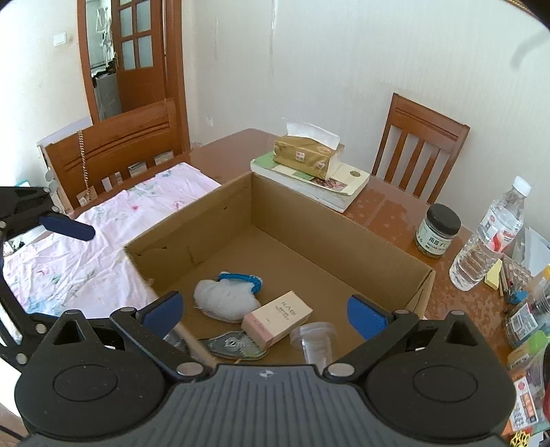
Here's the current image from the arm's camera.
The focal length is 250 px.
### Find the distance between pixel x=75, y=90 and the camera.
111.9cm

### Depth to the small carton seen at x=276, y=318, please.
28.2cm

### Depth reading at pixel x=374, y=336?
7.4cm

### From the camera, how far is pixel x=132, y=157?
61.9cm

### Is the cardboard box seen at x=343, y=224 in excess of 10cm from the lens?
Yes

